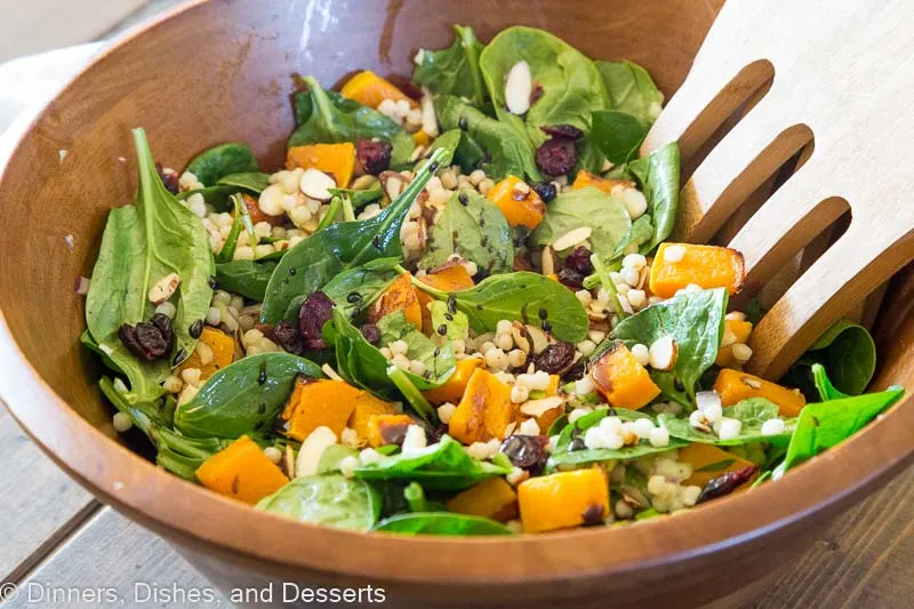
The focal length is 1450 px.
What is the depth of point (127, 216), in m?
0.427
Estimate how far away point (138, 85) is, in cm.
43.8
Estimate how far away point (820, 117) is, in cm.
41.0
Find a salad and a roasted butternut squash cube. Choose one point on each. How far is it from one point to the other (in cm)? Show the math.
Salad: pixel (451, 312), depth ≈ 42.1 cm
Roasted butternut squash cube: pixel (758, 389), depth ≈ 39.7 cm
Offset in the image plane ≈ 8.7 cm
Depth offset = 42.1 − 39.7 = 2.4 cm
Total distance = √(offset in the image plane² + depth offset²) = √(8.7² + 2.4²) = 9.0 cm
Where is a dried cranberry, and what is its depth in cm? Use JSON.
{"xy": [726, 483], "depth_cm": 35.9}
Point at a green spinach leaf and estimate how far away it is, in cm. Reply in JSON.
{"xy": [145, 264], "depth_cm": 42.3}
